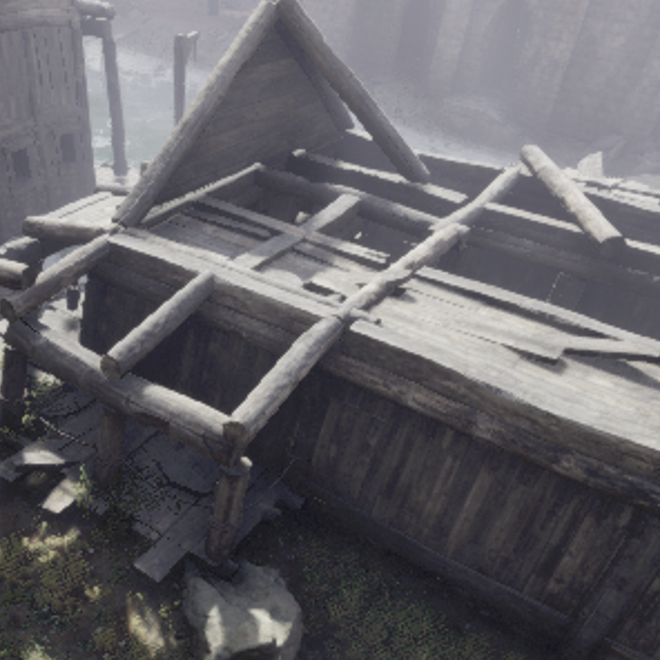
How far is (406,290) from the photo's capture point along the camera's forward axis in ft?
40.4

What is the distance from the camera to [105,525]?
10772 mm

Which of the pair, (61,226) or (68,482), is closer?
(68,482)

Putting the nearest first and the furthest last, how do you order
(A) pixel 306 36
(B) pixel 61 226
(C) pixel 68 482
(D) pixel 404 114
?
(C) pixel 68 482 < (B) pixel 61 226 < (A) pixel 306 36 < (D) pixel 404 114

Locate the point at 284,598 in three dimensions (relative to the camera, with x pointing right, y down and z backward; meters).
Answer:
(-0.64, 3.78, -9.67)

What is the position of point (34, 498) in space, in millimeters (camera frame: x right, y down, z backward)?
(-4910, 2766, -10943)

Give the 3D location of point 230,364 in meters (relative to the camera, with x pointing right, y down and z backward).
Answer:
(-1.69, 0.60, -11.86)

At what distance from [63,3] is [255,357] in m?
15.7

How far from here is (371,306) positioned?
11621 mm

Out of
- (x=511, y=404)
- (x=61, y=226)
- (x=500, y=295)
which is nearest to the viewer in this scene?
(x=511, y=404)

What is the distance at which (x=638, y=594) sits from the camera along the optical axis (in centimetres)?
993

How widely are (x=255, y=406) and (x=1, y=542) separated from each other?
4.83 m

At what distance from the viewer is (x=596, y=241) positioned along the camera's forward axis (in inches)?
587

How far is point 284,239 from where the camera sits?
13318mm

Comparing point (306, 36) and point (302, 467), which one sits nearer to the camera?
point (302, 467)

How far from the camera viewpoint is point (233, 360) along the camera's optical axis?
11806 millimetres

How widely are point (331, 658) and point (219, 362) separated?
5052mm

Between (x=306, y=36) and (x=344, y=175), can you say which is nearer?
(x=306, y=36)

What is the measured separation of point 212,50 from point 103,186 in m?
31.2

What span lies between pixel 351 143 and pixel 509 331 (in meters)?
9.61

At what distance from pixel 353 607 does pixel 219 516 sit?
236cm

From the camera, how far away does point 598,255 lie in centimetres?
1549

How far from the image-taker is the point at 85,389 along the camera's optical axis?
34.0 ft
